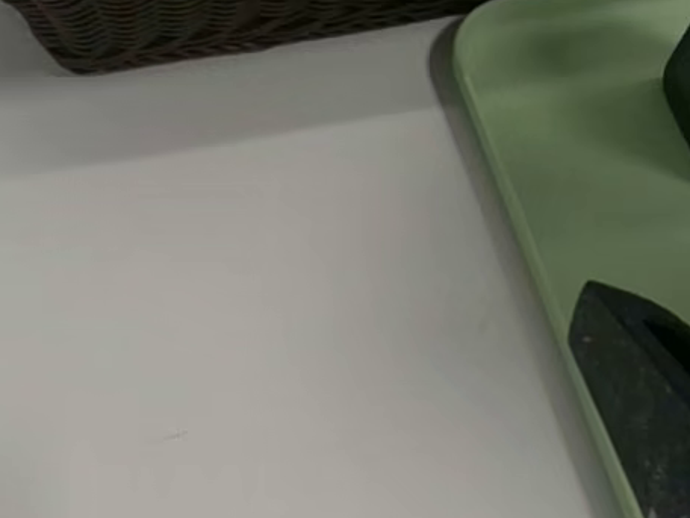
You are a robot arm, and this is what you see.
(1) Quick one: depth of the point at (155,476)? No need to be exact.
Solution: ~0.34 m.
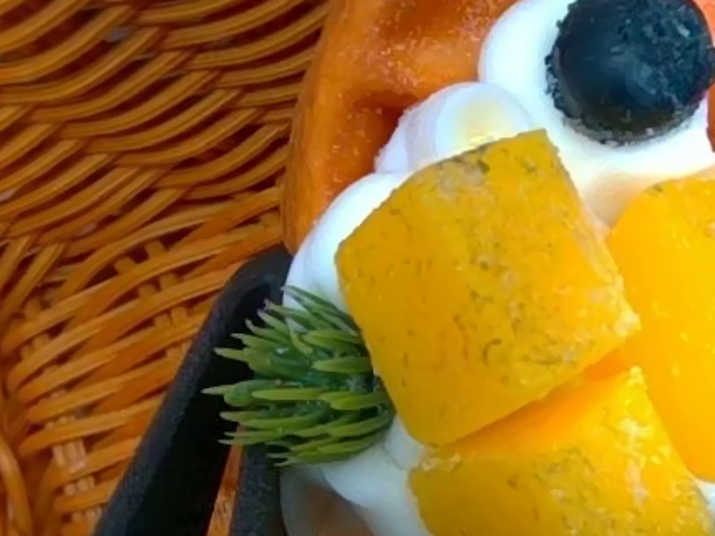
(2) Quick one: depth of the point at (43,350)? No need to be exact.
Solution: ~0.19 m.
